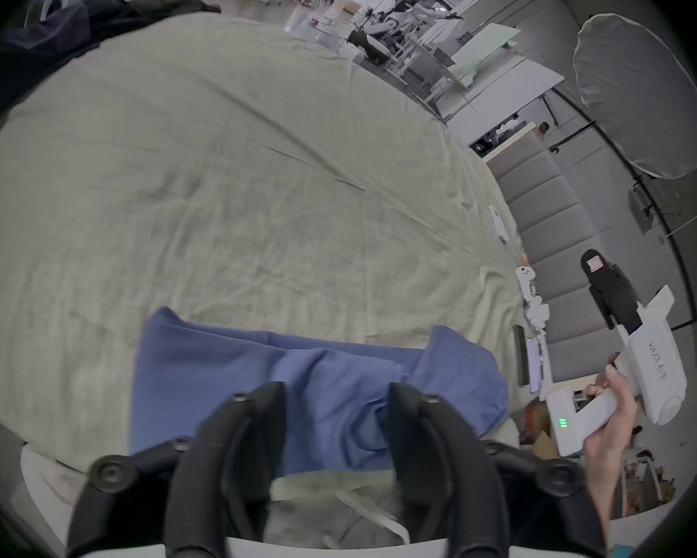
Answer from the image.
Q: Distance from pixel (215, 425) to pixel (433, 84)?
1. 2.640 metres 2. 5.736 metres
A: 2.
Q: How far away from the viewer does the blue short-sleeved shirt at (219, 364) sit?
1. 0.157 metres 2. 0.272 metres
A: 1.
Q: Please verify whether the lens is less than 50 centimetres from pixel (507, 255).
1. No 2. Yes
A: 1.
